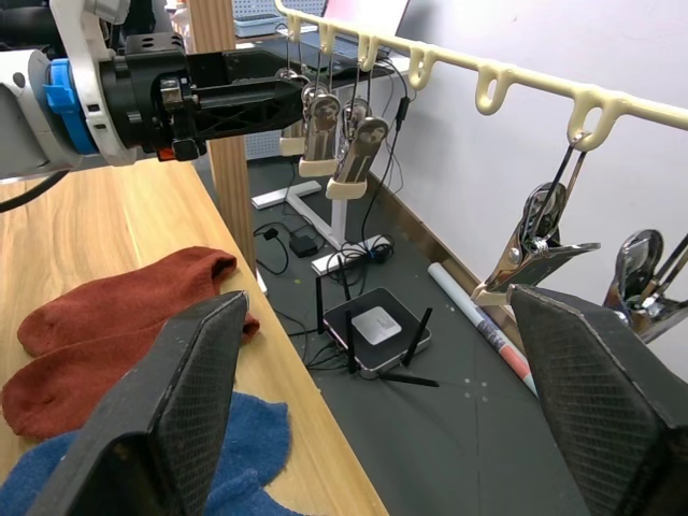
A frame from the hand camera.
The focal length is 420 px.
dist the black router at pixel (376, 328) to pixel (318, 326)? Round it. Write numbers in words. fifteen centimetres
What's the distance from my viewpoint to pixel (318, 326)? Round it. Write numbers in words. one hundred eleven centimetres
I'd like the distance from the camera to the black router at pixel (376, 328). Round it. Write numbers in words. one hundred eleven centimetres
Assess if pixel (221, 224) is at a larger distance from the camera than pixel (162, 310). yes
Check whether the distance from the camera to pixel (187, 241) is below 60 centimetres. yes
